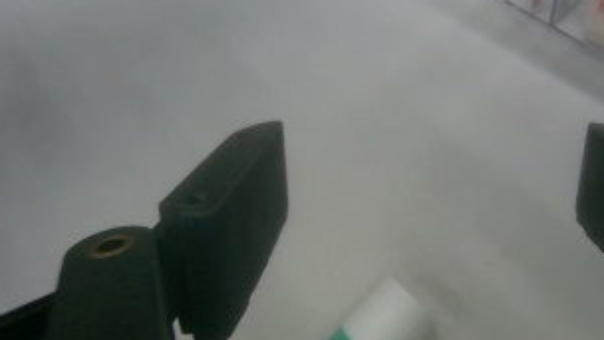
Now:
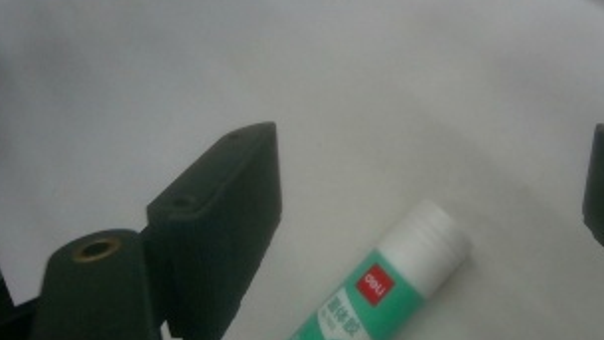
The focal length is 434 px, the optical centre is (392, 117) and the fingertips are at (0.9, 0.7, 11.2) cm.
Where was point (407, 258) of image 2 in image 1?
[372, 339]
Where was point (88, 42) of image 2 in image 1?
[70, 100]
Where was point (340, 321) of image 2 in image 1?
out of view
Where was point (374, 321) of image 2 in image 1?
out of view
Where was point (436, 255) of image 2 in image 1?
[399, 337]
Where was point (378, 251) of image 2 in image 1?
[343, 331]
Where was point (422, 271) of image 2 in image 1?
out of view
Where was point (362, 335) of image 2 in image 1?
out of view
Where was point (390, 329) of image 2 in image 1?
out of view
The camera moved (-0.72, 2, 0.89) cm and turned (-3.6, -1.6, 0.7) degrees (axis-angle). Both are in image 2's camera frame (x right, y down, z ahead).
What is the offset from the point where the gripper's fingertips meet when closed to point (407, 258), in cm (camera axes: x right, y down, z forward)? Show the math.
Same point in image 1: (372, 339)
Lens distortion: small
Corrected for the turn = (372, 339) rotated by (3.6, 1.6, -0.7) degrees = (387, 306)
Parallax in y = 306 - 258 = 48 px
Pixels from centre = 306 - 117 = 189 px
Depth = (focal length · move down - pixels from centre · move ahead) / parallax = (434 · 2 - 189 · 0.89) / 48 = (868 - 168.21) / 48 = 699.79 / 48 = 14.6 cm
Right of the camera = (x - centre x) · depth / focal length = (407 - 392) · 14.6 / 434 = 0.5 cm
Down from the camera = (y - centre y) · depth / focal length = (258 - 117) · 14.6 / 434 = 4.7 cm
From the fingertips = (right, down, depth) - fingertips = (0.5, 4.7, 14.6) - (0.9, 0.7, 11.2) = (-0.4, 4.0, 3.4) cm
If I closed now, would that point be between the fingertips? no
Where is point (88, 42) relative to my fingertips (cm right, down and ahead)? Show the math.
Same point in image 1: (70, 100)
Lens distortion: small
Corrected for the turn = (70, 100) rotated by (3.6, 1.6, -0.7) degrees = (87, 77)
Parallax in y = 77 - 42 = 35 px
Pixels from centre = 77 - 117 = -40 px
Depth = (focal length · move down - pixels from centre · move ahead) / parallax = (434 · 2 - (-40) · 0.89) / 35 = (868 - (-35.6)) / 35 = 903.6 / 35 = 25.8 cm
Right of the camera ≈ -18.3 cm
Down from the camera ≈ -4.5 cm
From the fingertips = (right, down, depth) - fingertips = (-18.3, -4.5, 25.8) - (0.9, 0.7, 11.2) = (-19.2, -5.2, 14.6) cm
If I closed now, would that point be between the fingertips? no
